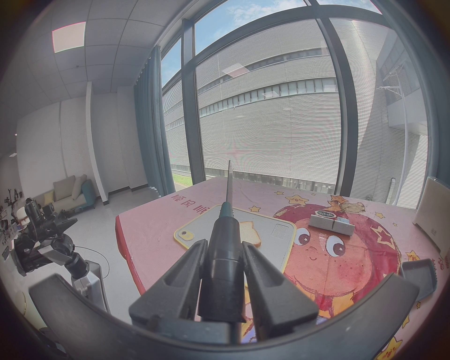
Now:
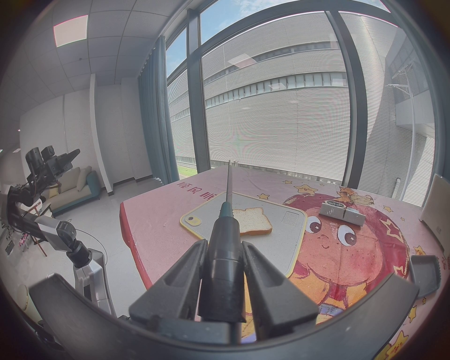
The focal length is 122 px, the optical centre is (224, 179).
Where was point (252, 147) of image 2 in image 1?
[246, 156]
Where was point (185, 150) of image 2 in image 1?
[179, 158]
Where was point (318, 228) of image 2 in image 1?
[307, 239]
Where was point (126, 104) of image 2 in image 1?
[122, 113]
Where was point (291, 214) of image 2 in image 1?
[281, 226]
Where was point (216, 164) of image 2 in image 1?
[211, 172]
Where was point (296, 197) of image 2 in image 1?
[286, 208]
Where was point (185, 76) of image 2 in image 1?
[179, 85]
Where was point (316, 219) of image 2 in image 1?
[306, 231]
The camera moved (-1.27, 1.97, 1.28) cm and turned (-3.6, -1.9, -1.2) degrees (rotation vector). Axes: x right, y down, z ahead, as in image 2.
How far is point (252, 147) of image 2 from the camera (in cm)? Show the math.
Same point in image 1: (246, 156)
Lens distortion: small
Without the rotation = (246, 156) rotated by (3.6, 1.9, 1.2) degrees = (251, 148)
Parallax in x = 251 - 252 = -1 px, too small to triangulate
Estimated depth: about 105.3 cm
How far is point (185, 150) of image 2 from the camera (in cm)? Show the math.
Same point in image 1: (179, 158)
Lens distortion: small
Without the rotation = (179, 158) rotated by (3.6, 1.9, 1.2) degrees = (184, 149)
Parallax in x = 184 - 185 = -1 px, too small to triangulate
Estimated depth: about 182.1 cm
